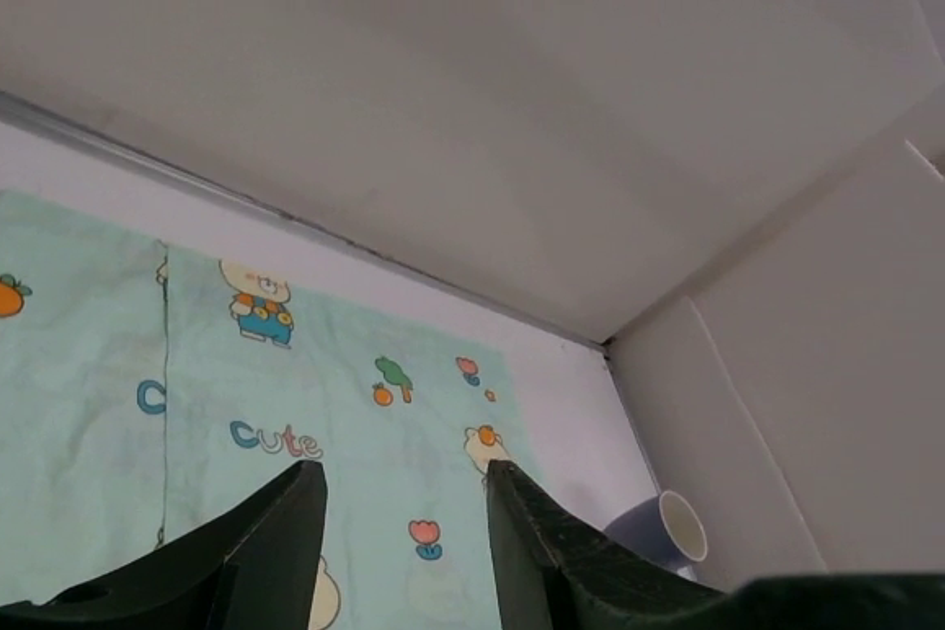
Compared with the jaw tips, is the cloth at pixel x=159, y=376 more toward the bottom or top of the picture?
The cloth at pixel x=159, y=376 is nearer the top of the picture than the jaw tips.
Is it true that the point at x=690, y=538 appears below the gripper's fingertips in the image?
Yes.
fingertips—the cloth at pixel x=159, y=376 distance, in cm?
Around 39 centimeters to the cloth at pixel x=159, y=376.
